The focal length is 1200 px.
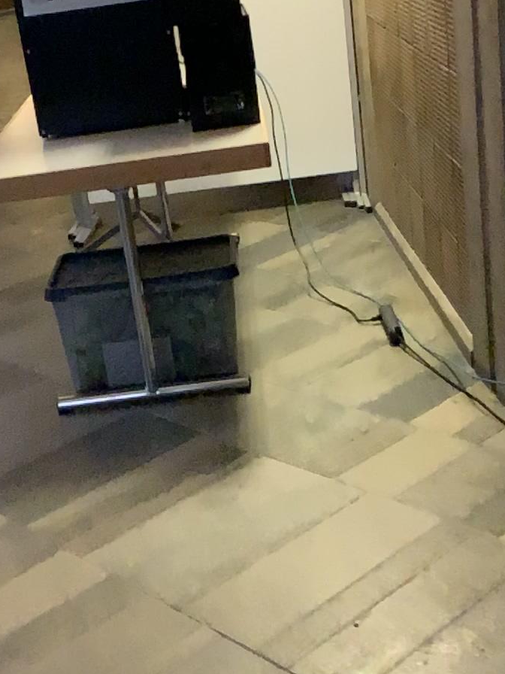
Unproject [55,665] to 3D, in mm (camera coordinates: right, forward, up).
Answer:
(-386, 2350, -646)

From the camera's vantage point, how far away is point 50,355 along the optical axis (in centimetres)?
395

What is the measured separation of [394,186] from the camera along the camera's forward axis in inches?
178

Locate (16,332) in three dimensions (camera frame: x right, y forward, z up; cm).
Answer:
(-83, 420, 1)

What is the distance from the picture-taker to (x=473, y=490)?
2.80m

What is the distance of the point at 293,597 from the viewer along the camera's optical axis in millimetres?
2473

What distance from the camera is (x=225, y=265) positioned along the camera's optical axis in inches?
142

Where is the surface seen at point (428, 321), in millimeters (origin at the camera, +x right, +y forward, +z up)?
(556, 3828, 49)

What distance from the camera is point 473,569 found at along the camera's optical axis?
8.20 ft

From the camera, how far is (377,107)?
449 cm

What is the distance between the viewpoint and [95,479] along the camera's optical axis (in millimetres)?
3071

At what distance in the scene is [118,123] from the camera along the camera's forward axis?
3520 mm
